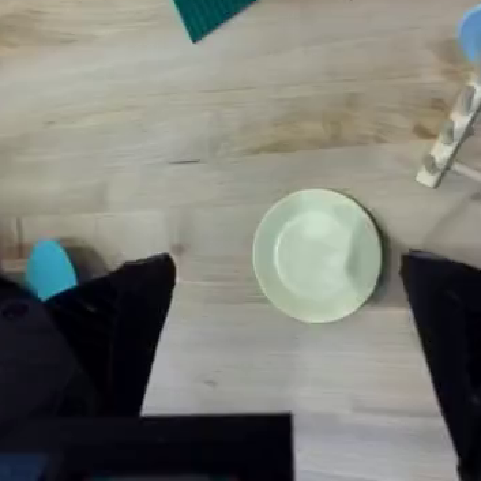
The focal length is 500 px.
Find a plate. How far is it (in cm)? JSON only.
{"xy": [315, 237], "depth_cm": 43.2}
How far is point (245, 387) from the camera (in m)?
0.459
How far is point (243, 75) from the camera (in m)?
0.460
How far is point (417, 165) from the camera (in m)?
0.407
